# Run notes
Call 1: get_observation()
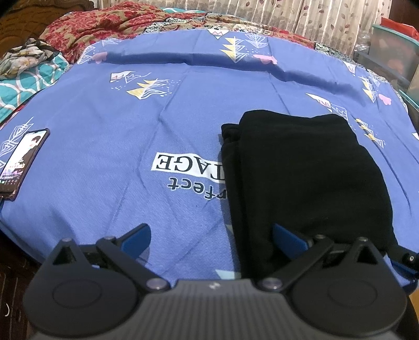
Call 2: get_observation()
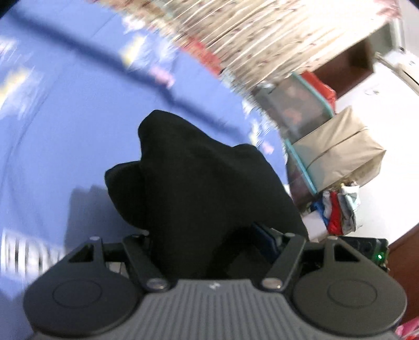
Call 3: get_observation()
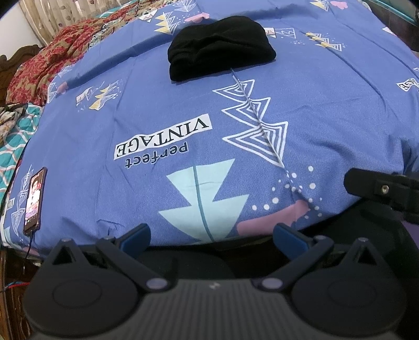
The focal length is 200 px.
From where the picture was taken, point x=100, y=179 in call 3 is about 262 millimetres away.
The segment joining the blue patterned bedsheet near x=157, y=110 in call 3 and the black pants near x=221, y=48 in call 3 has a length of 164 millimetres.
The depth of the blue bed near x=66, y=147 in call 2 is 209 millimetres.
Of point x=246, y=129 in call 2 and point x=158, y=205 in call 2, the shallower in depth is point x=158, y=205 in call 2.
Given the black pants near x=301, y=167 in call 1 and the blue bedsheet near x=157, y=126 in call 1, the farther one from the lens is the blue bedsheet.
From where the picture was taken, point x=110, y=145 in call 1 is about 245 millimetres away.
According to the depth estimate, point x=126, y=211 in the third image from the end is 181 millimetres from the camera.
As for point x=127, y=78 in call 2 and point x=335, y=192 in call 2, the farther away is point x=335, y=192 in call 2.
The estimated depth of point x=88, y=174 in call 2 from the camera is 225 millimetres.
